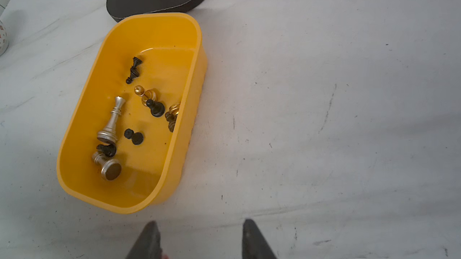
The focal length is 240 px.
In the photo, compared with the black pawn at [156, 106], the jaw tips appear lower.
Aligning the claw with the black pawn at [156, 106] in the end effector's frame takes 0.063 m left and 0.078 m down.
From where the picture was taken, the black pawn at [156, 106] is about 0.345 m away.
